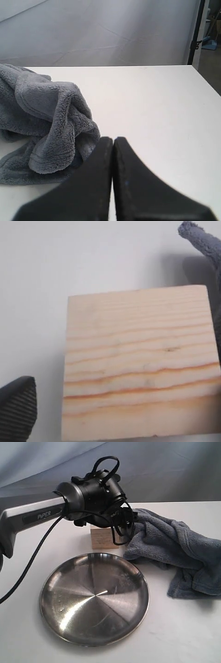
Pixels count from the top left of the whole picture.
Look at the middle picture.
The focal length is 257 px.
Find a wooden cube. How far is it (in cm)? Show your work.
Position in the image: (141, 370)
Endpoints: (64, 367), (218, 358)
Size in the image = √((218 − 64)² + (367 − 358)²) = 154 px
True size ≈ 8.0 cm
Distance = focal length × true size ÷ size in the image = 257 × 8.0 ÷ 154 = 13.4 cm
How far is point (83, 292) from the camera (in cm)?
23.9
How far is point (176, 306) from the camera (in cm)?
14.2
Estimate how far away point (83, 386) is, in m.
0.132
